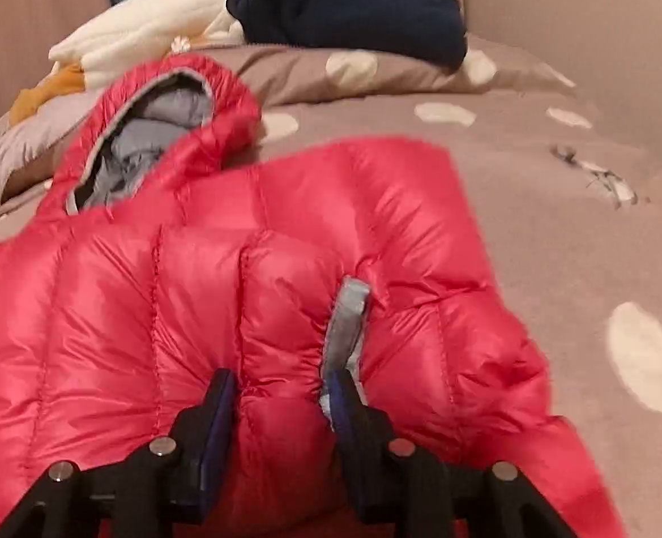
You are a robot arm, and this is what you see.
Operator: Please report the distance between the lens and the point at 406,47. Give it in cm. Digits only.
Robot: 36.0
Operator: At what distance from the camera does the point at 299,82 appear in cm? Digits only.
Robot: 35.2
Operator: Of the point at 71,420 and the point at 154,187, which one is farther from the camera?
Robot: point at 154,187
